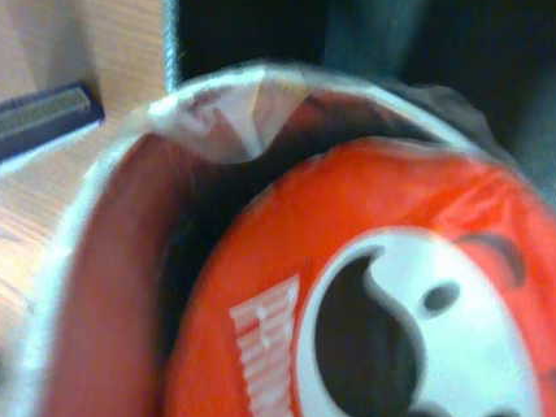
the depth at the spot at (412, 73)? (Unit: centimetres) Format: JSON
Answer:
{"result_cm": 12.6}
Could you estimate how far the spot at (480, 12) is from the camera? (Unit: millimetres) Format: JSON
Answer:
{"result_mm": 110}
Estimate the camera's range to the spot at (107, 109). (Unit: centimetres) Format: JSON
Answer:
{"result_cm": 19.8}
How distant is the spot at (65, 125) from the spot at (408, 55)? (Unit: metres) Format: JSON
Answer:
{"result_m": 0.145}
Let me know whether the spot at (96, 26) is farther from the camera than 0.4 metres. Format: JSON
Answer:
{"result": false}
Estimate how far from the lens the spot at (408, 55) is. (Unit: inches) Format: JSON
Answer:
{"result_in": 4.9}
